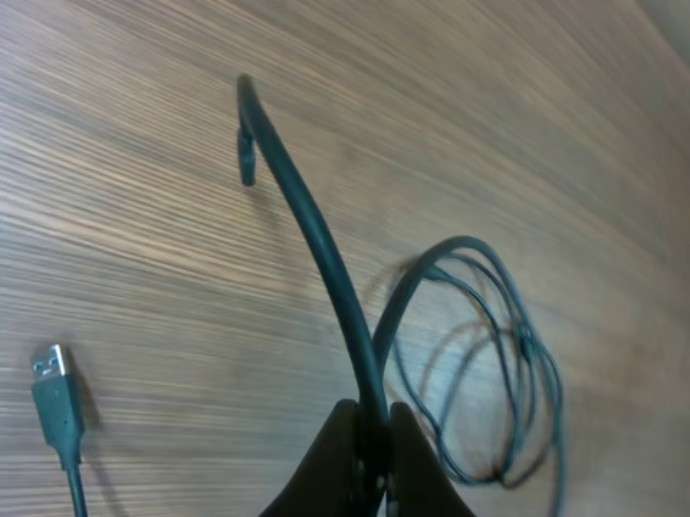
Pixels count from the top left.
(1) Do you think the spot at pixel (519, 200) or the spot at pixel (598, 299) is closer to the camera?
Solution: The spot at pixel (519, 200), it seems.
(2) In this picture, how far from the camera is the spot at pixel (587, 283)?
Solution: Roughly 40.0 cm.
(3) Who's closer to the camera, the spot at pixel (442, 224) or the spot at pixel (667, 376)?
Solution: Should be the spot at pixel (442, 224).
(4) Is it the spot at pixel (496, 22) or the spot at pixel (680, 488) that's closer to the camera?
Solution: The spot at pixel (496, 22) is the nearer one.
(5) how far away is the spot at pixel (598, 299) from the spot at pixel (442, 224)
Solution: Estimated: 20.0 cm.
